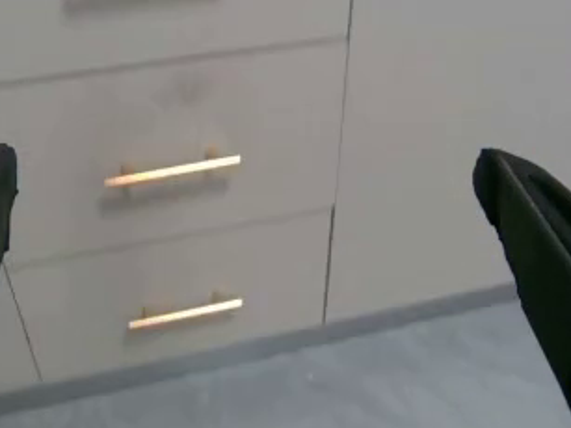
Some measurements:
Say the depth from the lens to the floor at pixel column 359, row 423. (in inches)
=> 35.0 in
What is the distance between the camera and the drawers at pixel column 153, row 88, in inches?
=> 24.5 in
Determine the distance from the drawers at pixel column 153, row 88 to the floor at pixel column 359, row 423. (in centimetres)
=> 55.5 cm
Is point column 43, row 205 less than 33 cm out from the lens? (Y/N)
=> N
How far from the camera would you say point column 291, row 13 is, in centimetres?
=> 63.2 cm
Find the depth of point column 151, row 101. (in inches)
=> 24.9 in
